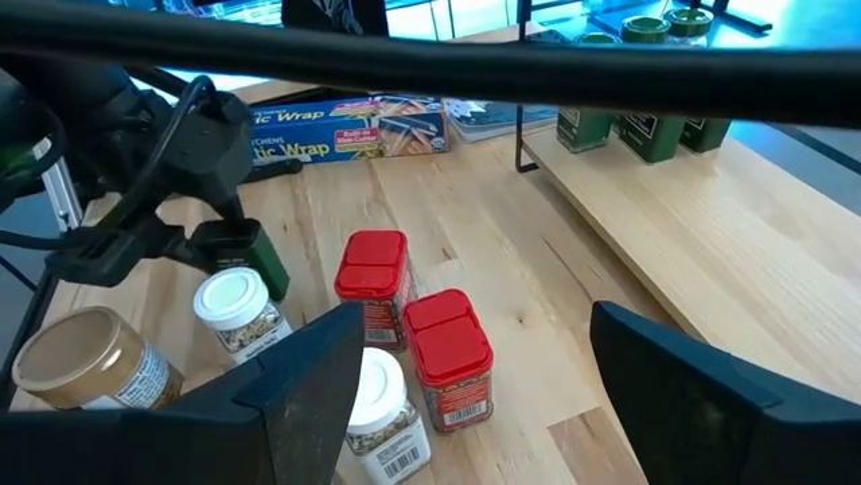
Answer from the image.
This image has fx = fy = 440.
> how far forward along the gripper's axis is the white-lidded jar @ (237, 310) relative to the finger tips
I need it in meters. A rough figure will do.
~0.15 m
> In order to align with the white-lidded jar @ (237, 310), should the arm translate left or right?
Left
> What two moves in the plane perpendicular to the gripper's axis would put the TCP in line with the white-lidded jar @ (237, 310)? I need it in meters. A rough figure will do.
Left 0.14 m, then down 0.08 m
